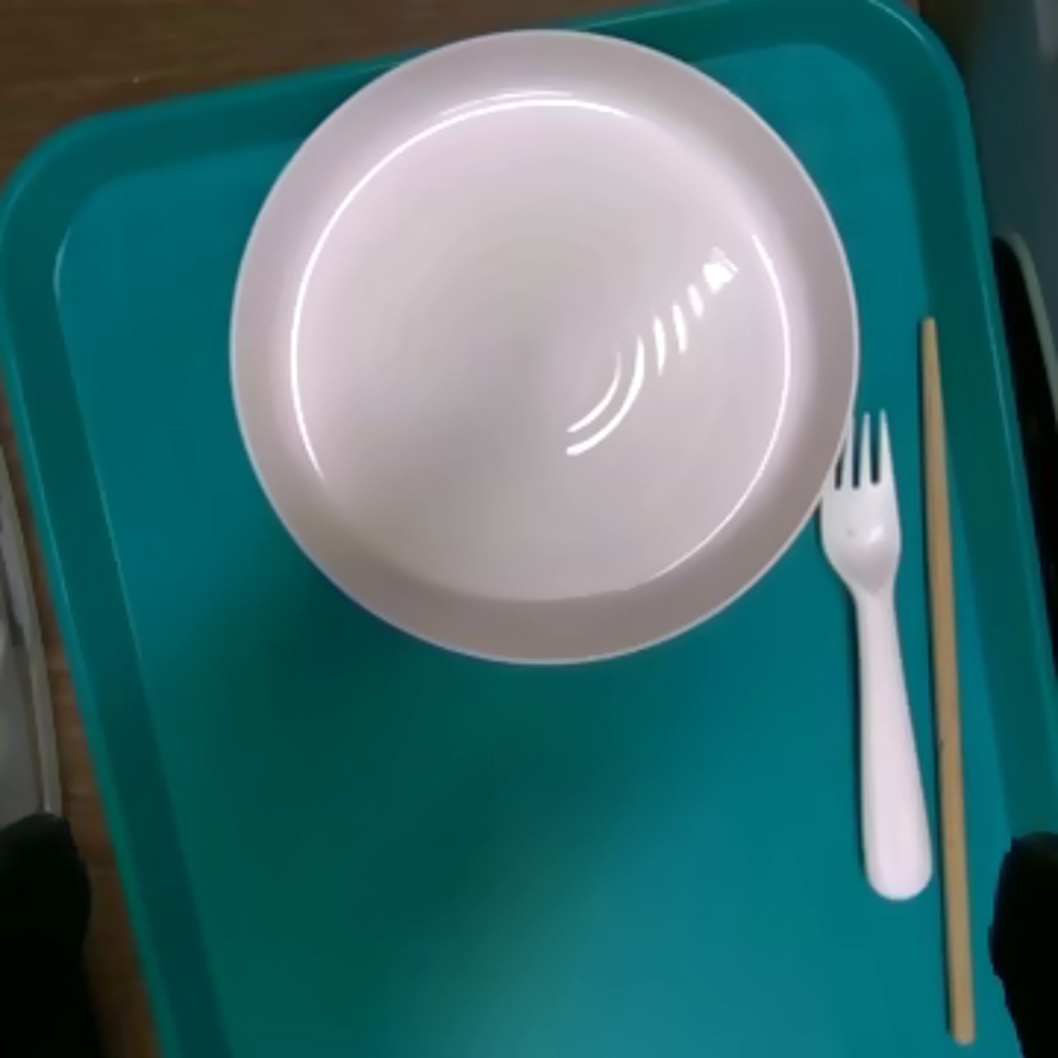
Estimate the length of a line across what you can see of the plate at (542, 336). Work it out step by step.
Real span ≈ 18.5 cm
Edges: (230, 346), (856, 346)
Span in the image = 856 - 230 = 626 px
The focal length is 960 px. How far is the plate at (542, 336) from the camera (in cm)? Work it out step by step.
Depth = focal length * real span / span in the image = 960 * 18.5 / 626 = 28.4 cm
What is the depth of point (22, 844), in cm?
8.5
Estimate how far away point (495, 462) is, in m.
0.30
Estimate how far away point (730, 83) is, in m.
0.30
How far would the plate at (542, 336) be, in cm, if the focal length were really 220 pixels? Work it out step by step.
Depth = focal length * real span / span in the image = 220 * 18.5 / 626 = 6.5 cm
